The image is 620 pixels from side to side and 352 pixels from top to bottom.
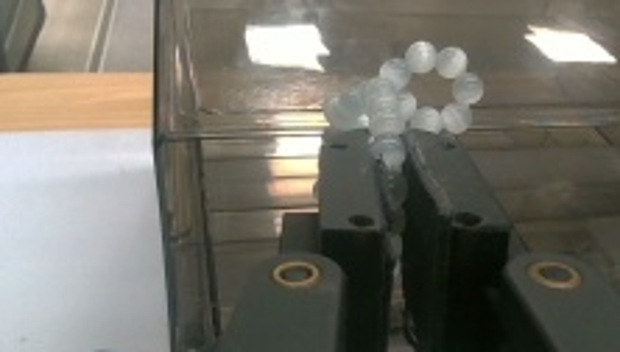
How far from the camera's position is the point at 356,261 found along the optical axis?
0.270 ft

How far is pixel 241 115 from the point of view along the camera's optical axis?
14.8cm

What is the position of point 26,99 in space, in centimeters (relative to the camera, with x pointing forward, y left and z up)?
(37.5, 17.4, 4.7)

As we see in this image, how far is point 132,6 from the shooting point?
2.158m

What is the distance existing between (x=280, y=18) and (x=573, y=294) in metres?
0.155

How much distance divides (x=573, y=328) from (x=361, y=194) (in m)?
0.036

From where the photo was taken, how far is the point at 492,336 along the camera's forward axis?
0.082 metres

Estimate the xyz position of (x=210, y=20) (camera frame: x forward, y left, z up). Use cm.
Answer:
(19.4, 3.2, 4.9)

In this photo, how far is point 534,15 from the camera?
0.745 feet

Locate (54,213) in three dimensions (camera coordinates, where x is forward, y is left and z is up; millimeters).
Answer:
(271, 113, -17)

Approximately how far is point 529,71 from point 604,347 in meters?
0.143

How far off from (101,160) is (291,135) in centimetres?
19.4

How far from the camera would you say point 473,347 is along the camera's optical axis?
85 millimetres

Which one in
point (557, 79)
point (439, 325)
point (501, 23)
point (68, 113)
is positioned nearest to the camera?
point (439, 325)

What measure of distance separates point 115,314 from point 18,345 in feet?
0.111

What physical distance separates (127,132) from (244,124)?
0.199 m

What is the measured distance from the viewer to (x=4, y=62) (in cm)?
142.9

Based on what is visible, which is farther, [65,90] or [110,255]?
[65,90]

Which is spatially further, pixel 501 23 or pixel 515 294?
pixel 501 23

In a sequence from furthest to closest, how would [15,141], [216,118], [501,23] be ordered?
1. [15,141]
2. [501,23]
3. [216,118]

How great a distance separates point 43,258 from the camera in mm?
249

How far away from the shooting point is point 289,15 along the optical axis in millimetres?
206

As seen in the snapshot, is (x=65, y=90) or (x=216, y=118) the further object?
(x=65, y=90)
